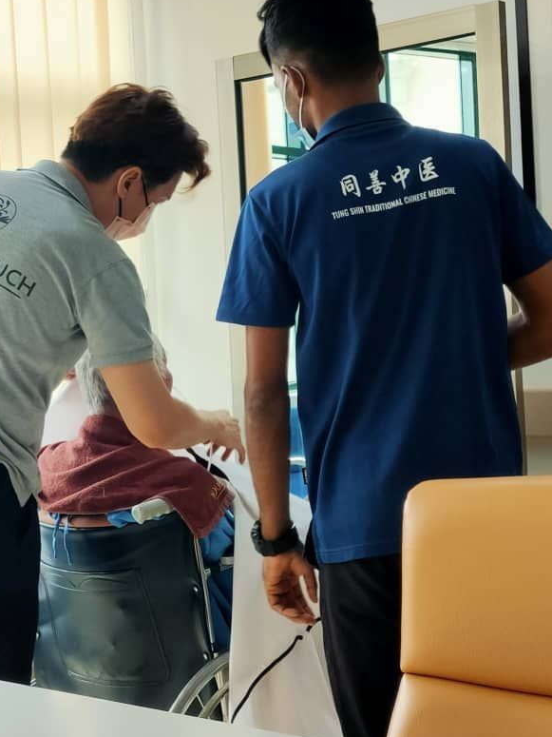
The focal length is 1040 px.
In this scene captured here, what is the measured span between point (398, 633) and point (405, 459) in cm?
24

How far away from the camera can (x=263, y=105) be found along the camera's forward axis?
2617mm

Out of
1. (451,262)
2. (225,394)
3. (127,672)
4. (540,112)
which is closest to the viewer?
(451,262)

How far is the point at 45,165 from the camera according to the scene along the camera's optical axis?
5.71 feet

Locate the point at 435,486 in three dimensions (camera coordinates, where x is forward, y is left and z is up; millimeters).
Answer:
(1045, -159, -117)

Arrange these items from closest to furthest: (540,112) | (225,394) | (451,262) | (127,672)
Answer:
(451,262) → (127,672) → (540,112) → (225,394)

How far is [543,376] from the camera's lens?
7.89 feet

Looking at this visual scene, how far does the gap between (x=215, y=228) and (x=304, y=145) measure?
1.87 ft

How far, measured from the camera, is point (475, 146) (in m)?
1.46

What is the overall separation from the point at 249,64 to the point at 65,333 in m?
1.19

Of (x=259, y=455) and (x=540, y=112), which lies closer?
(x=259, y=455)

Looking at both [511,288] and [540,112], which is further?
[540,112]

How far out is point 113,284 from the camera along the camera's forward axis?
1633mm

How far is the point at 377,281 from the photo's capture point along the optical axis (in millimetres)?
1419

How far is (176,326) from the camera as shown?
10.6 ft

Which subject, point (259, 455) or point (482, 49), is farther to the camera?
point (482, 49)

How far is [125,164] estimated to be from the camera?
5.96ft

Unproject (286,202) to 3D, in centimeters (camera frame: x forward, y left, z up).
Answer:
(145, -1, 23)

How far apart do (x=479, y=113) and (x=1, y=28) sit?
1.56 m

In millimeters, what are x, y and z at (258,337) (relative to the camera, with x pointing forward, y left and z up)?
(1516, 25, 46)

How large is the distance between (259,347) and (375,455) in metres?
0.24

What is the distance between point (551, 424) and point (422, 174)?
3.56ft

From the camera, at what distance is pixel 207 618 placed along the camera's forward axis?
203 cm
